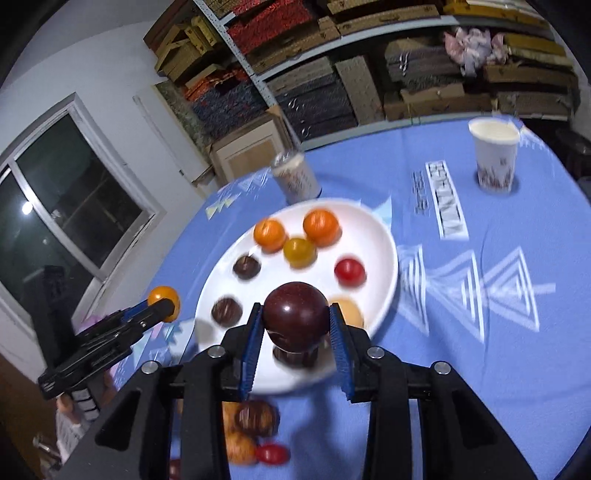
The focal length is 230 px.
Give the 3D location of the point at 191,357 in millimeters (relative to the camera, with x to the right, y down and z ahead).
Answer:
(-155, 153, 281)

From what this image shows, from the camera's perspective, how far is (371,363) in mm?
72

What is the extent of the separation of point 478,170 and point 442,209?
0.09 metres

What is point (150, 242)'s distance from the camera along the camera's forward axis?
1228 mm

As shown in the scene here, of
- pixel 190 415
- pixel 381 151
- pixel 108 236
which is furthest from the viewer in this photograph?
pixel 108 236

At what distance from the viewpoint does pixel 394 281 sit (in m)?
0.18

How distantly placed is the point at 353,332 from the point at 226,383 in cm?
5.7

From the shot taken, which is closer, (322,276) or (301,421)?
(301,421)

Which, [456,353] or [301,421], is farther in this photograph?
[301,421]

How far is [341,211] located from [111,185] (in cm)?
151.0

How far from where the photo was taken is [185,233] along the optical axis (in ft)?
1.96

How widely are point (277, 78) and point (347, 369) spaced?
56.27 inches

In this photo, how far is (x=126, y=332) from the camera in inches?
5.55

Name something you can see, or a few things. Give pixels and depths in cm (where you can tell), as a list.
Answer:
- dark red plum (295,315): 11.3 cm
- paper cup (495,158)

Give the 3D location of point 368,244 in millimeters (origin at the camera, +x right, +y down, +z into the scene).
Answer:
(80, -9, 248)

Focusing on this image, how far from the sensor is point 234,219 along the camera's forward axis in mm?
499

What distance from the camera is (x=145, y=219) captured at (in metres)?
1.26

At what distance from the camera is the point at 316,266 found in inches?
10.93
